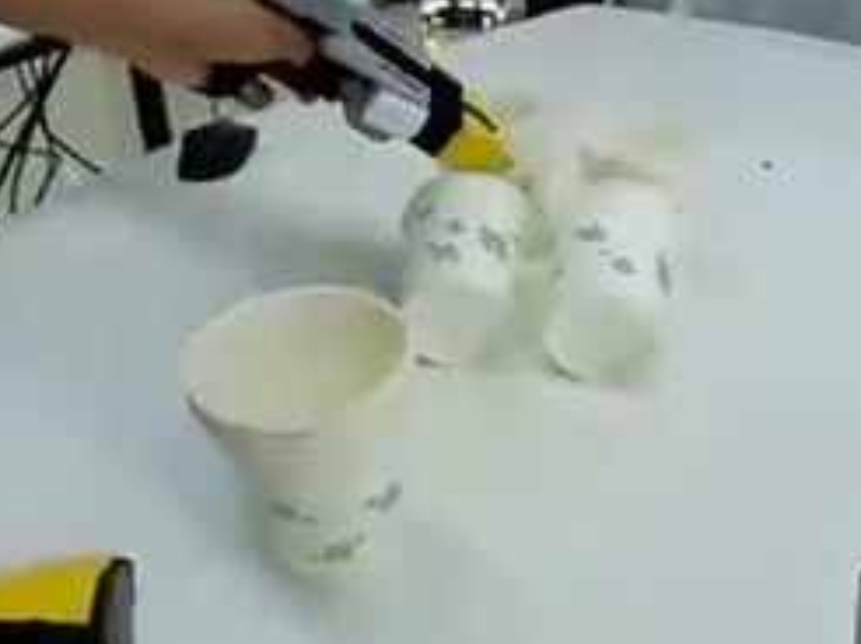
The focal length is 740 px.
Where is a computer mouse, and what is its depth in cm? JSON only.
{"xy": [218, 148], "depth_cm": 62.0}
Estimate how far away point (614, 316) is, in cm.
33.1
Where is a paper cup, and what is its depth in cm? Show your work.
Position in the image: (467, 225)
Edges: (469, 173), (469, 362)
Apparent size = 362 - 173 = 189 px
True size ≈ 10.1 cm
Depth = focal length · true size / apparent size = 740 · 10.1 / 189 = 39.5 cm
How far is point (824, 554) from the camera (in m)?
0.24
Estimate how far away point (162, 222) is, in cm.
53.1
